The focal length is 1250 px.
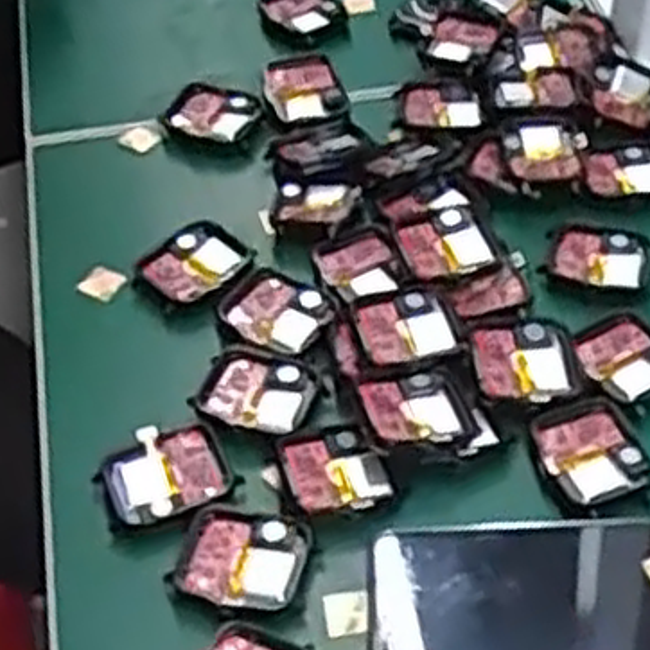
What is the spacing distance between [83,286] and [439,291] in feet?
0.49

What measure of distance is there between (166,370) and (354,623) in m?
0.13

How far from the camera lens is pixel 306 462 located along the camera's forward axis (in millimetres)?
457

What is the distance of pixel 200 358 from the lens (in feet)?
1.64

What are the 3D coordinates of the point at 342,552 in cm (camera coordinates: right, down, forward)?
(0.6, 7.9, 43.9)

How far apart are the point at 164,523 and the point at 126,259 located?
133mm

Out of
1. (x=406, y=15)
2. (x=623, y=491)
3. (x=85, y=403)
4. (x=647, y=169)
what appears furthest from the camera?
(x=406, y=15)

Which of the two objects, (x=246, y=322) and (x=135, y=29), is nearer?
(x=246, y=322)

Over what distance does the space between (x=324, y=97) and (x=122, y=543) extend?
252mm

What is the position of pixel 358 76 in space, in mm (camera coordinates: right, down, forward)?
(17, -125, 619)

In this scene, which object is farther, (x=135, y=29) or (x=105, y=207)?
(x=135, y=29)

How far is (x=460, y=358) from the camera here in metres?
0.48

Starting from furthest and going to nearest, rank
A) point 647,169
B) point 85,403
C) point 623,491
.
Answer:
point 647,169, point 85,403, point 623,491

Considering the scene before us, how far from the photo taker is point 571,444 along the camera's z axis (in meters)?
0.46

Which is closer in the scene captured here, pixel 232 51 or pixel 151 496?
pixel 151 496

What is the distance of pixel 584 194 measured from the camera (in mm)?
547

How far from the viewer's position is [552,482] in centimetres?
45.0

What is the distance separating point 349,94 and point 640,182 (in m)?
0.15

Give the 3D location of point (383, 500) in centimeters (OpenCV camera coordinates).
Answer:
(2.1, 6.3, 45.4)

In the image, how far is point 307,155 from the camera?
0.57 metres

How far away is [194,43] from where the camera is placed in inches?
26.60

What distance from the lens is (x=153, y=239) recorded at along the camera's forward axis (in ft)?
1.77

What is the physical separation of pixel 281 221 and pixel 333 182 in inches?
1.24
